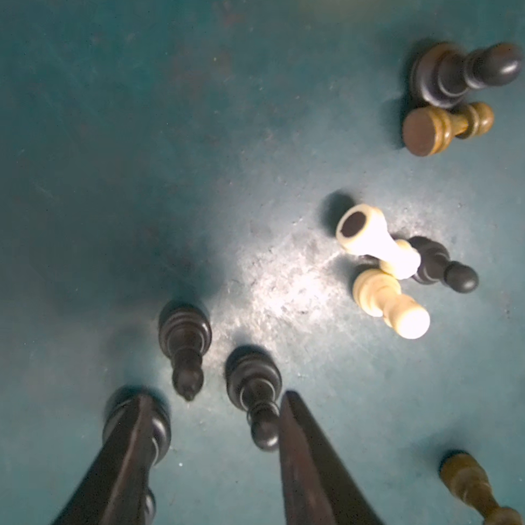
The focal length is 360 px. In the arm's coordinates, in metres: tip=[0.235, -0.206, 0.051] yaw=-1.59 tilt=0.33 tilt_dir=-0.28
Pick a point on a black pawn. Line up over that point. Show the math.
Black pawn: at (184, 329)
Going straight down, the gripper lands at: (206, 354)
Error right in the picture ≈ -0.007 m
Error up in the picture ≈ 0.009 m
Picture right, in the arm's axes = (cos(yaw), sin(yaw)) = (cos(-1.59), sin(-1.59)) = (-0.019, -1.000)
Picture up, in the arm's axes = (-sin(yaw), cos(yaw)) = (1.000, -0.019)
Move = error right × picture right + error up × picture up = -0.007 × (-0.019, -1.000) + 0.009 × (1.000, -0.019) = (0.009, 0.007) m
New position = tip + move = (0.235, -0.206) + (0.009, 0.007) = (0.244, -0.199) m
Length of the move = √(0.009² + 0.007²) = 0.011 m
Lined up already (within 0.02 m)? 0.011 < 0.02, so yes
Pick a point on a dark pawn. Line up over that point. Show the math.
Dark pawn: at (440, 269)
Going straight down, the gripper lands at: (206, 354)
Error right in the picture ≈ 0.083 m
Error up in the picture ≈ 0.027 m
Picture right, in the arm's axes = (cos(yaw), sin(yaw)) = (cos(-1.59), sin(-1.59)) = (-0.019, -1.000)
Picture up, in the arm's axes = (-sin(yaw), cos(yaw)) = (1.000, -0.019)
Move = error right × picture right + error up × picture up = 0.083 × (-0.019, -1.000) + 0.027 × (1.000, -0.019) = (0.025, -0.084) m
New position = tip + move = (0.235, -0.206) + (0.025, -0.084) = (0.260, -0.290) m
Length of the move = √(0.025² + (-0.084)²) = 0.088 m
Lined up already (within 0.02 m)? 0.088 ≥ 0.02, so no
